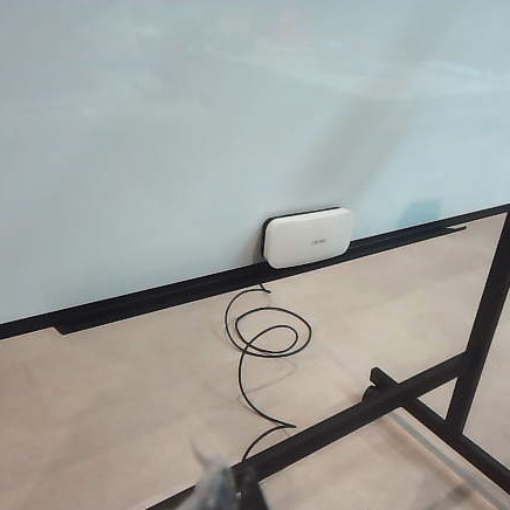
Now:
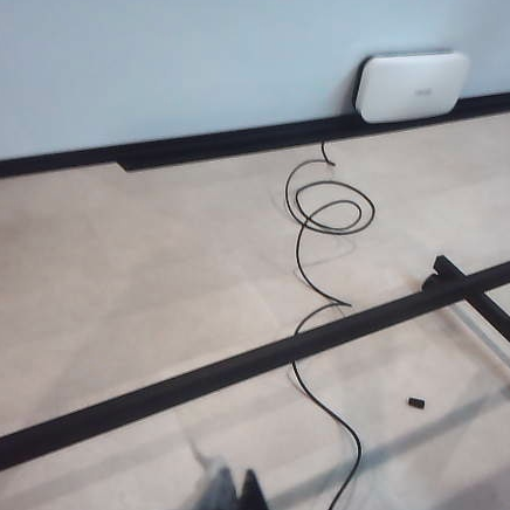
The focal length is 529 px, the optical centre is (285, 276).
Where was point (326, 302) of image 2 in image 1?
[272, 425]
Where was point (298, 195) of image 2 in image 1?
[238, 324]
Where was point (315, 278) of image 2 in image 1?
[259, 403]
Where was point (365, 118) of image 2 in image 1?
[273, 266]
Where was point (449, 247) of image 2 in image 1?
[383, 358]
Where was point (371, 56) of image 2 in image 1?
[271, 218]
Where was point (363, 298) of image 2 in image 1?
[307, 418]
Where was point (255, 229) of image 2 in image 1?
[197, 361]
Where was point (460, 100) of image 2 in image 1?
[353, 242]
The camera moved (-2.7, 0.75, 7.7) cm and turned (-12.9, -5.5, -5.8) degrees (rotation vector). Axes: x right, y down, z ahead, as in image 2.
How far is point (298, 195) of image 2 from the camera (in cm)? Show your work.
Same point in image 1: (238, 324)
Lens distortion: small
Corrected for the turn = (238, 324) rotated by (12.9, 5.5, 5.8) degrees = (290, 202)
Shift in x = 290 - 298 = -8 px, too small to triangulate
Depth by eye ~ 165.8 cm
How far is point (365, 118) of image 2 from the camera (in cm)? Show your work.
Same point in image 1: (273, 266)
Lens distortion: small
Corrected for the turn = (273, 266) rotated by (12.9, 5.5, 5.8) degrees = (332, 146)
Shift in x = 332 - 365 = -33 px
Pixels from centre = 332 - 285 = 47 px
Depth = (focal length * move right - pixels from centre * move ahead) / shift = (529 * (-2.7) - 47 * 7.7) / (-33) = (-1428.3 - 361.9) / (-33) = -1790.2 / (-33) = 54.2 cm
